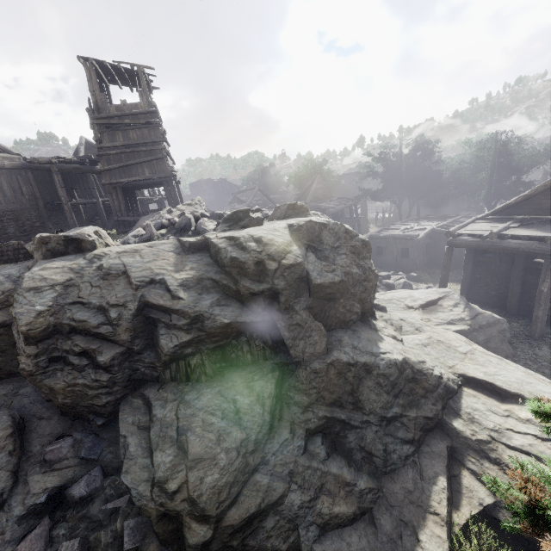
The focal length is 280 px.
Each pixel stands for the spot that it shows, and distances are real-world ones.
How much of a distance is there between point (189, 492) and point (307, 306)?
480 cm

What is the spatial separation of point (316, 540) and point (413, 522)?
6.58 ft

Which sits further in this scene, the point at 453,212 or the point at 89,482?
the point at 453,212

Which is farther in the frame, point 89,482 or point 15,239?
point 15,239

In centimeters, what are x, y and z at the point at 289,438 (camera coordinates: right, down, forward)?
(33, 380, 642)

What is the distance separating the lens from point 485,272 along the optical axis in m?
16.1

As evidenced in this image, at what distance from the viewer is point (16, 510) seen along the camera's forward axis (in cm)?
612

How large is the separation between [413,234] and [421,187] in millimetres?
18729

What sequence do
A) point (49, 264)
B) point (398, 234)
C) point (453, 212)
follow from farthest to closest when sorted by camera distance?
point (453, 212) → point (398, 234) → point (49, 264)

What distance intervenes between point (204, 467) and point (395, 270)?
22236mm

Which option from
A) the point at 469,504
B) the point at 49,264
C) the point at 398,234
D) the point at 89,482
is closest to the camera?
the point at 469,504

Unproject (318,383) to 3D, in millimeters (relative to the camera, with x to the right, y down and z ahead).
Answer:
(1117, 2776, 7078)

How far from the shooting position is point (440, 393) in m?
7.57

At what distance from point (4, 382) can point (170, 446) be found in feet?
21.6

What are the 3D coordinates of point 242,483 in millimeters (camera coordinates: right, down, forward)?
(-662, 4154, 5504)

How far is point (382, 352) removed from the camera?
7.51 m

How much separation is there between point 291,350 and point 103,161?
1505cm

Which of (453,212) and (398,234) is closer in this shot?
(398,234)

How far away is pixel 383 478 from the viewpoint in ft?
21.0

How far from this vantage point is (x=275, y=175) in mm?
71812

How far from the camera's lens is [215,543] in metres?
5.07

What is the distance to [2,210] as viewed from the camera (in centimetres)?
1631

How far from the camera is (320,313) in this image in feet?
26.8
